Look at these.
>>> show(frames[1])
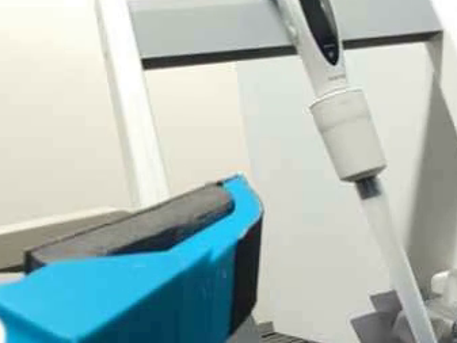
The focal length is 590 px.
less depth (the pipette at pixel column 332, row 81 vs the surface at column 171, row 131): The pipette at pixel column 332, row 81.
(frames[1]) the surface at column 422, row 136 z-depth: 549 millimeters.
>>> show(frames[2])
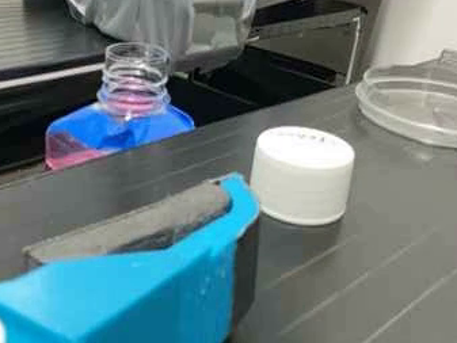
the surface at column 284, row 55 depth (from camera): 773 millimeters.
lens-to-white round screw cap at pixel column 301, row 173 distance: 229 millimeters.
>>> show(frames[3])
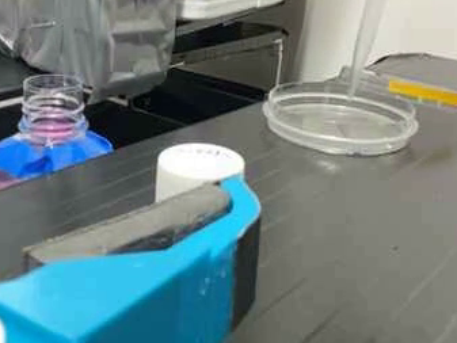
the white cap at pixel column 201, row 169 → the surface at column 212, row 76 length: 566 millimeters.
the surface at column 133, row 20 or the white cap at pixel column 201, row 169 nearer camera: The white cap at pixel column 201, row 169.
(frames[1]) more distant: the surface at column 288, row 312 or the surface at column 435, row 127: The surface at column 288, row 312.
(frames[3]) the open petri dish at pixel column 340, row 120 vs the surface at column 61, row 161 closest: The surface at column 61, row 161.
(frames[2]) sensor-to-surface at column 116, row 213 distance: 227 millimeters.
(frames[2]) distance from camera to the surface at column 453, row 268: 222 millimeters.
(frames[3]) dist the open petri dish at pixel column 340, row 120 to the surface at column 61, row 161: 193 millimeters.
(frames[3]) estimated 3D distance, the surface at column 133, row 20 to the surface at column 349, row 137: 183 millimeters.
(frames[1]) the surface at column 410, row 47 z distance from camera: 532 millimeters.
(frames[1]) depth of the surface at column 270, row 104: 698 millimeters.
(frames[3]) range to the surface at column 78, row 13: 420 millimeters.
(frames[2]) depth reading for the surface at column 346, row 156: 236 millimeters.
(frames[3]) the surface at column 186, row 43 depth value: 584 millimeters.
